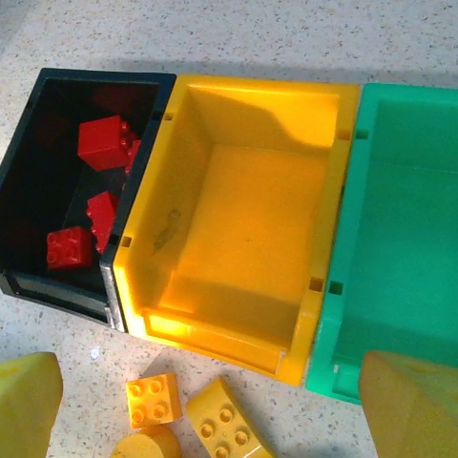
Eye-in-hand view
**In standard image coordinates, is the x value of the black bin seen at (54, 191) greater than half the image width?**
No

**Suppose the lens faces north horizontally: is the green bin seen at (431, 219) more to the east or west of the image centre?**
East

